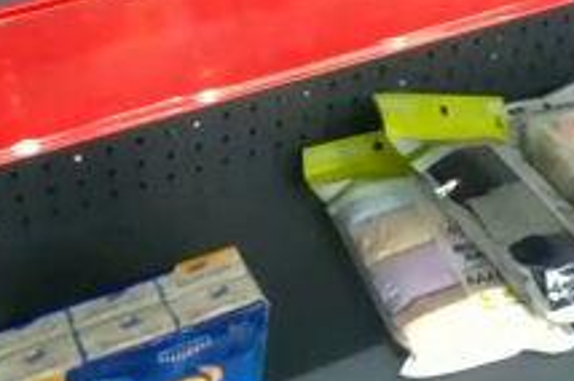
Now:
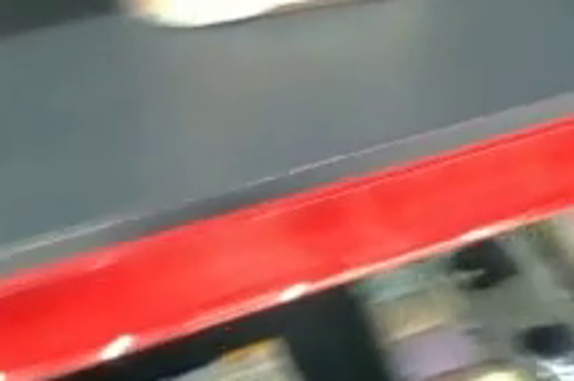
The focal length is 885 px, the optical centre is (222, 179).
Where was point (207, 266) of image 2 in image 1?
[139, 45]
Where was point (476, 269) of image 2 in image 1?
[465, 178]
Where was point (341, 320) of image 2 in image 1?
[318, 244]
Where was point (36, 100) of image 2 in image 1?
out of view
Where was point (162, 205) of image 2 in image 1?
out of view
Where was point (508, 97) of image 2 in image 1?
out of view
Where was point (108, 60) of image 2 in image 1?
out of view
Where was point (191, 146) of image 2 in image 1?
out of view
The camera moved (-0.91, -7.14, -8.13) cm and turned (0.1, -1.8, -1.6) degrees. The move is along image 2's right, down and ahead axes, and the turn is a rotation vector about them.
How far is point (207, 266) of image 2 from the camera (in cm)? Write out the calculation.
In image 1: (139, 45)
Lens distortion: small
Without the rotation = (139, 45) rotated by (-0.1, 1.8, 1.6) degrees = (171, 45)
Parallax in y = 45 - 266 = -221 px
Pixels from centre = 45 - 179 = -134 px
Depth = (focal length * move down - pixels from centre * move ahead) / parallax = (885 * (-7.14) - (-134) * (-8.13)) / (-221) = (-6318.9 - 1089.42) / (-221) = -7408.32 / (-221) = 33.5 cm
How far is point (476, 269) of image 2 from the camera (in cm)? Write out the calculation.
In image 1: (465, 178)
Lens distortion: small
Without the rotation = (465, 178) rotated by (-0.1, 1.8, 1.6) degrees = (495, 187)
Parallax in y = 187 - 269 = -82 px
Pixels from centre = 187 - 179 = 8 px
Depth = (focal length * move down - pixels from centre * move ahead) / parallax = (885 * (-7.14) - 8 * (-8.13)) / (-82) = (-6318.9 - (-65.04)) / (-82) = -6253.86 / (-82) = 76.3 cm
